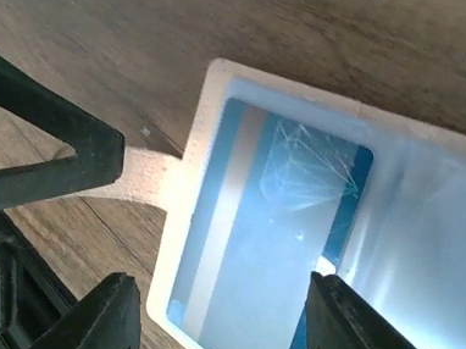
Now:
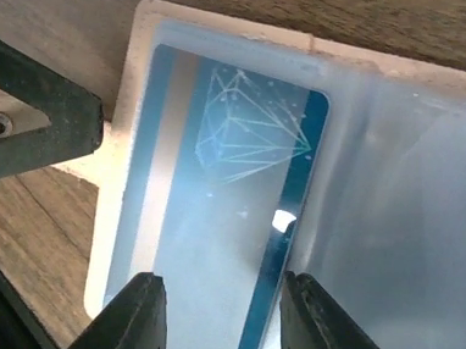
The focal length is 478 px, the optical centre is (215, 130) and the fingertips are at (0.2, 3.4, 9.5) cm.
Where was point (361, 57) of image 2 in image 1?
[399, 122]
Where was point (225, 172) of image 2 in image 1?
[285, 204]
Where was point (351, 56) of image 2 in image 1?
[391, 121]
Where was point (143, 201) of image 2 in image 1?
[210, 223]
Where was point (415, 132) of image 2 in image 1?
[438, 183]
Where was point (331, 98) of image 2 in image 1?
[375, 152]
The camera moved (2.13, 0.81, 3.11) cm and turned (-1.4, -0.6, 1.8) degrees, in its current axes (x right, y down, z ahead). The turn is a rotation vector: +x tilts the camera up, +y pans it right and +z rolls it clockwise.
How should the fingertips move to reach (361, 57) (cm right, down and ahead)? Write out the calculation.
In image 1: (399, 122)
Lens distortion: small
Without the rotation = (399, 122) rotated by (1.4, 0.6, -1.8) degrees = (404, 104)
Disparity in y = 104 - 57 = 47 px
Pixels from centre = 104 - 130 = -26 px
Depth = (focal length * move down - pixels from centre * move ahead) / disparity = (478 * 0.81 - (-26) * 3.11) / 47 = (387.18 - (-80.86)) / 47 = 468.04 / 47 = 10.0 cm
Right of the camera = (x - centre x) * depth / focal length = (361 - 215) * 10.0 / 478 = 3.1 cm
Down from the camera = (y - centre y) * depth / focal length = (57 - 130) * 10.0 / 478 = -1.5 cm
Offset = (right, down, depth) - fingertips = (3.1, -1.5, 10.0) - (0.2, 3.4, 9.5) = (2.9, -4.9, 0.5) cm
Between the fingers? no
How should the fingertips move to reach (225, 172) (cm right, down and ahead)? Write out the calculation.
In image 1: (285, 204)
Lens distortion: small
Without the rotation = (285, 204) rotated by (1.4, 0.6, -1.8) degrees = (292, 190)
Disparity in x = 292 - 225 = 67 px
Pixels from centre = 292 - 215 = 77 px
Depth = (focal length * move right - pixels from centre * move ahead) / disparity = (478 * 2.13 - 77 * 3.11) / 67 = (1018.14 - 239.47) / 67 = 778.67 / 67 = 11.6 cm
Right of the camera = (x - centre x) * depth / focal length = (225 - 215) * 11.6 / 478 = 0.2 cm
Down from the camera = (y - centre y) * depth / focal length = (172 - 130) * 11.6 / 478 = 1.0 cm
Offset = (right, down, depth) - fingertips = (0.2, 1.0, 11.6) - (0.2, 3.4, 9.5) = (0.0, -2.4, 2.1) cm
Between the fingers? no
